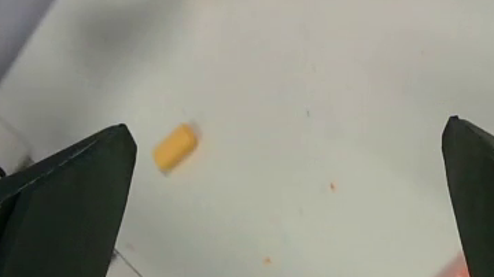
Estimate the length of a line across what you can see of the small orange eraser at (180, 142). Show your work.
Actual span: about 4.3 cm
Opposite edges: (157, 164), (193, 131)
Span in pixels = sqrt((193 - 157)^2 + (164 - 131)^2) = 49 px
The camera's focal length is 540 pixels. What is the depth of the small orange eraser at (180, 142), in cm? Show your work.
Distance = focal length * actual span / span in pixels = 540 * 4.3 / 49 = 47.4 cm
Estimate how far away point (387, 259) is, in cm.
34.1
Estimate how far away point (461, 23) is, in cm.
38.6
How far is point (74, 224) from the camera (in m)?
0.112
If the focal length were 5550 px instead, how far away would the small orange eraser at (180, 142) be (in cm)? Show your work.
Distance = focal length * actual span / span in pixels = 5550 * 4.3 / 49 = 487.0 cm
